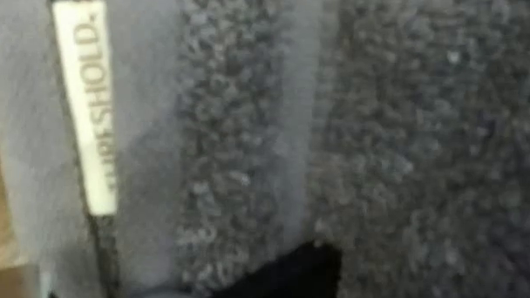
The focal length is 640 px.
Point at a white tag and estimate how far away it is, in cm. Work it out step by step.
Pixel: (77, 14)
Edges: (77, 0), (105, 214)
Size in pixels = sqrt((105 - 77)^2 + (214 - 0)^2) = 216 px
Physical size: about 4.2 cm
Distance = focal length * physical size / size in pixels = 640 * 4.2 / 216 = 12.4 cm
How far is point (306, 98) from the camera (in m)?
0.122
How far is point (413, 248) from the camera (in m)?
0.121
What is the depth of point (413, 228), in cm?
12.2
